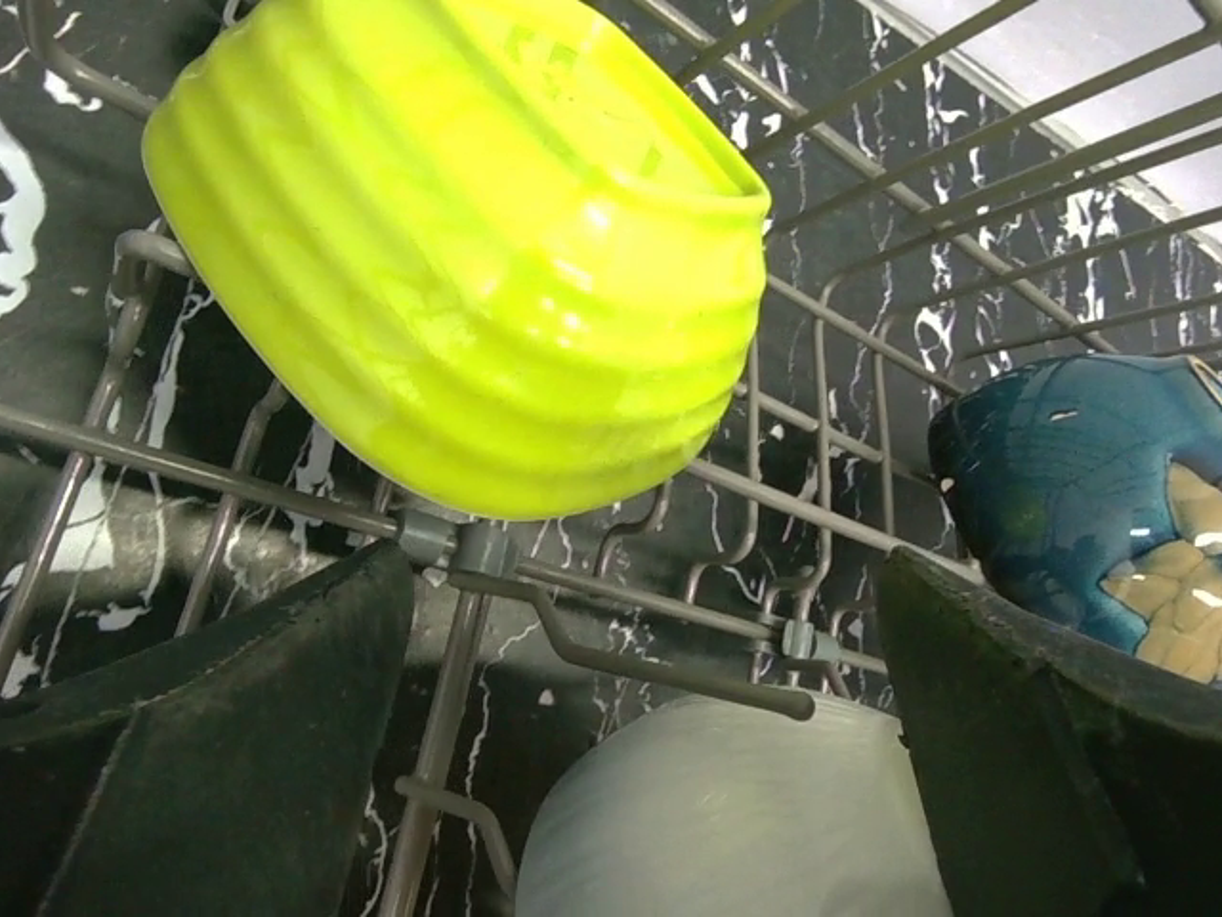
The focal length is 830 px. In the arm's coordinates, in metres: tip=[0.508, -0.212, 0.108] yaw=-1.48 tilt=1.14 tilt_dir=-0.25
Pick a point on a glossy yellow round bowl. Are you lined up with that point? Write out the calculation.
Glossy yellow round bowl: pixel (463, 201)
Going straight down, the gripper lands at: (452, 572)
Offset right in the picture ≈ -0.048 m
Offset up in the picture ≈ 0.046 m
Picture right, in the arm's axes = (cos(yaw), sin(yaw)) = (cos(-1.48), sin(-1.48)) = (0.091, -0.996)
Picture up, in the arm's axes = (-sin(yaw), cos(yaw)) = (0.996, 0.091)
Move = offset right × picture right + offset up × picture up = -0.048 × (0.091, -0.996) + 0.046 × (0.996, 0.091) = (0.041, 0.052) m
Goal = tip + move = (0.508, -0.212) + (0.041, 0.052) = (0.549, -0.160) m
Length of the move = √(0.041² + 0.052²) = 0.066 m
Lined up (within 0.02 m)? 0.066 ≥ 0.02, so no
